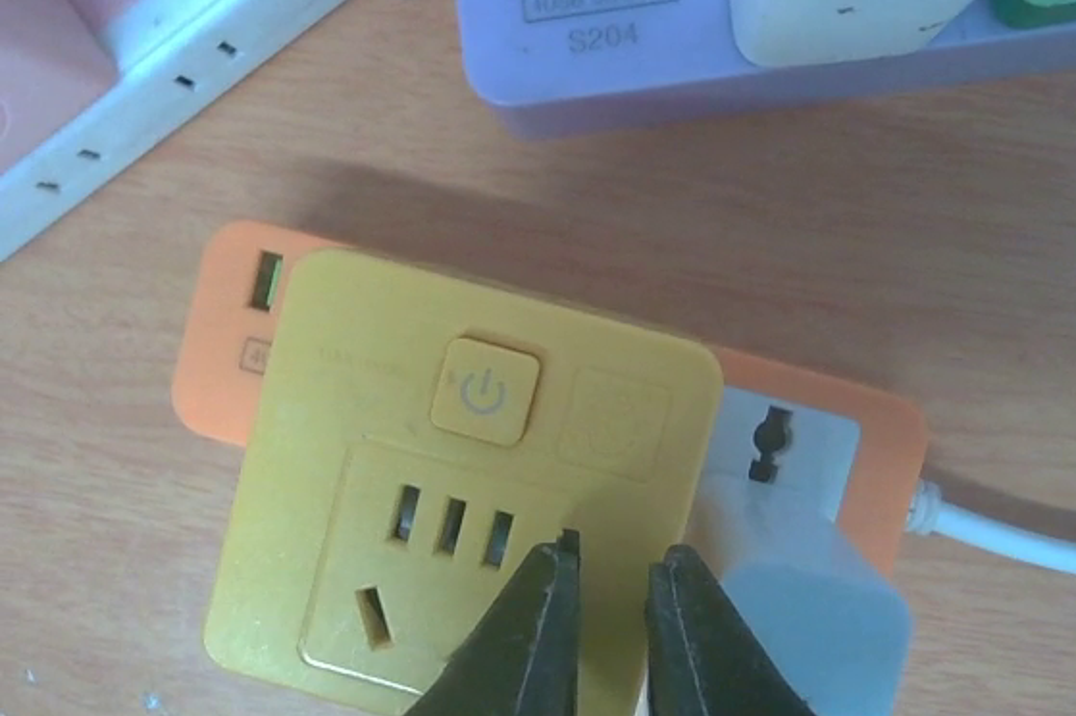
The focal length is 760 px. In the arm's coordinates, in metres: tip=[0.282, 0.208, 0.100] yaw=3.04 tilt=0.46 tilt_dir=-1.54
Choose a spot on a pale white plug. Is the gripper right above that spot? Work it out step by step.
Pale white plug: at (799, 632)
Where the gripper would land: (615, 585)
Gap right in the picture ≈ 0.025 m
Gap up in the picture ≈ -0.010 m
Picture right, in the arm's axes = (cos(yaw), sin(yaw)) = (cos(3.04), sin(3.04)) = (-0.995, 0.101)
Picture up, in the arm's axes = (-sin(yaw), cos(yaw)) = (-0.101, -0.995)
Move = gap right × picture right + gap up × picture up = 0.025 × (-0.995, 0.101) + (-0.010) × (-0.101, -0.995) = (-0.024, 0.012) m
Target = tip + move = (0.282, 0.208) + (-0.024, 0.012) = (0.258, 0.220) m
Length of the move = √((-0.024)² + 0.012²) = 0.027 m
Lined up (within 0.02 m)? 0.027 ≥ 0.02, so no
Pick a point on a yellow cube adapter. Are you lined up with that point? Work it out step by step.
Yellow cube adapter: at (462, 497)
Where the gripper would land: (615, 585)
Gap right in the picture ≈ -0.019 m
Gap up in the picture ≈ 0.010 m
Picture right, in the arm's axes = (cos(yaw), sin(yaw)) = (cos(3.04), sin(3.04)) = (-0.995, 0.101)
Picture up, in the arm's axes = (-sin(yaw), cos(yaw)) = (-0.101, -0.995)
Move = gap right × picture right + gap up × picture up = -0.019 × (-0.995, 0.101) + 0.010 × (-0.101, -0.995) = (0.018, -0.012) m
Target = tip + move = (0.282, 0.208) + (0.018, -0.012) = (0.300, 0.196) m
Length of the move = √(0.018² + (-0.012)²) = 0.022 m
Lined up (within 0.02 m)? 0.022 ≥ 0.02, so no
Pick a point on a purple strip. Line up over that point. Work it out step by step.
Purple strip: at (655, 74)
Where the gripper would land: (615, 585)
Gap right in the picture ≈ 0.004 m
Gap up in the picture ≈ 0.084 m
Picture right, in the arm's axes = (cos(yaw), sin(yaw)) = (cos(3.04), sin(3.04)) = (-0.995, 0.101)
Picture up, in the arm's axes = (-sin(yaw), cos(yaw)) = (-0.101, -0.995)
Move = gap right × picture right + gap up × picture up = 0.004 × (-0.995, 0.101) + 0.084 × (-0.101, -0.995) = (-0.012, -0.083) m
Target = tip + move = (0.282, 0.208) + (-0.012, -0.083) = (0.270, 0.125) m
Length of the move = √((-0.012)² + (-0.083)²) = 0.084 m
Already lined up (within 0.02 m)? 0.084 ≥ 0.02, so no
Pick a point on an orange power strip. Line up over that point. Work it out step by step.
Orange power strip: at (876, 439)
Where the gripper would land: (615, 585)
Gap right in the picture ≈ 0.049 m
Gap up in the picture ≈ 0.009 m
Picture right, in the arm's axes = (cos(yaw), sin(yaw)) = (cos(3.04), sin(3.04)) = (-0.995, 0.101)
Picture up, in the arm's axes = (-sin(yaw), cos(yaw)) = (-0.101, -0.995)
Move = gap right × picture right + gap up × picture up = 0.049 × (-0.995, 0.101) + 0.009 × (-0.101, -0.995) = (-0.050, -0.004) m
Target = tip + move = (0.282, 0.208) + (-0.050, -0.004) = (0.232, 0.204) m
Length of the move = √((-0.050)² + (-0.004)²) = 0.050 m
Already lined up (within 0.02 m)? 0.050 ≥ 0.02, so no
